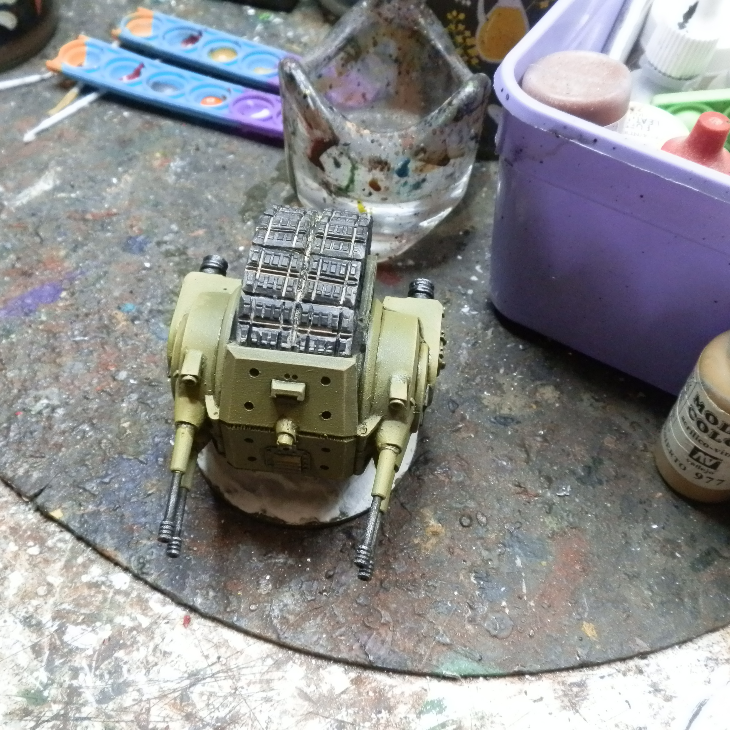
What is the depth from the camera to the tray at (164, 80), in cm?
31.6
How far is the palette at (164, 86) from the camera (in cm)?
31.6
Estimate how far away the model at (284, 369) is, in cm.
19.9
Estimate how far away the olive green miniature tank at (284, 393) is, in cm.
19.9
